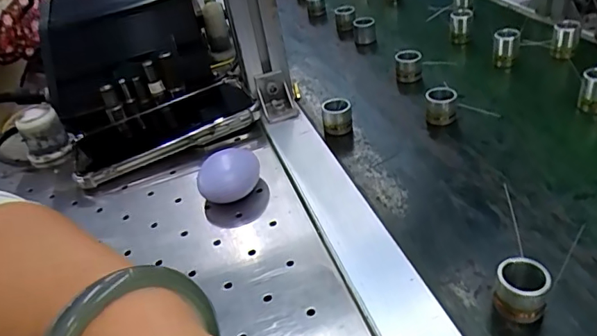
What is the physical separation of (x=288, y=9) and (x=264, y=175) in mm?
358

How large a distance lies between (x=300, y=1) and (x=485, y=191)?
45.4cm

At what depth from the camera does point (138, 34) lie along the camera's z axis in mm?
456

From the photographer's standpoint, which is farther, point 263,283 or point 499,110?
point 499,110

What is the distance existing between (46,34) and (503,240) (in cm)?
45.8

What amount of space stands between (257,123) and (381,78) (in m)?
0.14

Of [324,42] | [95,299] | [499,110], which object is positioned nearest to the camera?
[95,299]

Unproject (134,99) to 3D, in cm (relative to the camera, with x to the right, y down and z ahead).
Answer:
(-15.9, -6.6, 47.5)

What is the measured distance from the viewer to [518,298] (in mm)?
249

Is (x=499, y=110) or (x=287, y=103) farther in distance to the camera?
(x=287, y=103)

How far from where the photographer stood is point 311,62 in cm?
53.1

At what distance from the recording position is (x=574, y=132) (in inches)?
15.98

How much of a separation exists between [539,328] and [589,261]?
60 mm

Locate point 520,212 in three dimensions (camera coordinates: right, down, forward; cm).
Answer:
(14.3, 2.9, 31.7)

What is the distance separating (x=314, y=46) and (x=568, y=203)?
0.34 metres

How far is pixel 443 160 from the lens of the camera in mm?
378

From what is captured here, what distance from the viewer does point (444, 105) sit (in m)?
0.40

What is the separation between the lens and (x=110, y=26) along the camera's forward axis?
0.44 metres

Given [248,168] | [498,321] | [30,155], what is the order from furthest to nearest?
[30,155], [248,168], [498,321]

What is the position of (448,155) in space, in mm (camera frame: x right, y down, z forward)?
(117, -10, 383)

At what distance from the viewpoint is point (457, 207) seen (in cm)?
33.0

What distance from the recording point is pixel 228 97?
50.5 cm
